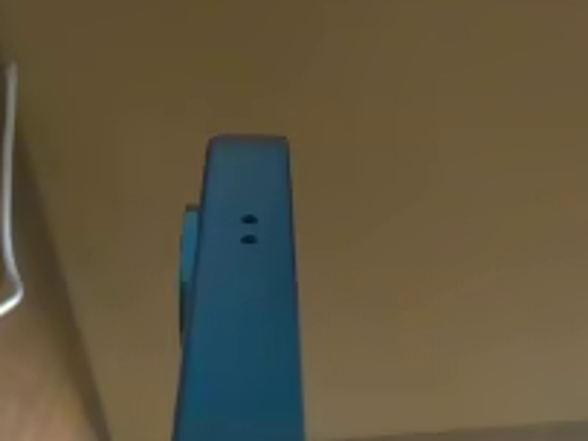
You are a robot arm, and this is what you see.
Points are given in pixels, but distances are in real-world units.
- distance pixel (488,340) to pixel (482,210): 13.9 centimetres
- distance camera to pixel (482,210): 90.6 centimetres
- spatial distance pixel (137,317) to pixel (404,338): 27.8 centimetres
- true distance pixel (421,425) to pixel (462,201): 25.3 centimetres
